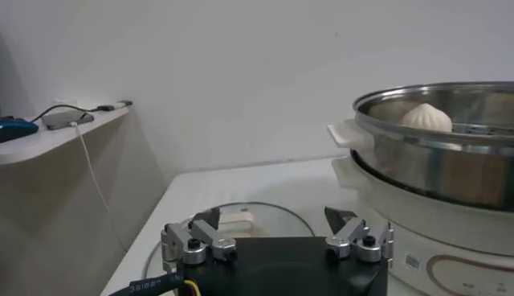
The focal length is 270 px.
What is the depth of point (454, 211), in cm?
26.7
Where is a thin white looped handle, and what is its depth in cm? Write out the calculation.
Position in the image: (350, 137)
Edges: (334, 141), (367, 132)
Size in the image = sqrt((367 - 334)^2 + (141 - 132)^2) = 34 px
Physical size ≈ 4.2 cm
Depth = focal length * physical size / size in the image = 270 * 4.2 / 34 = 33.4 cm
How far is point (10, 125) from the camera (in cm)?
46.2
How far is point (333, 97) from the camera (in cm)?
69.8
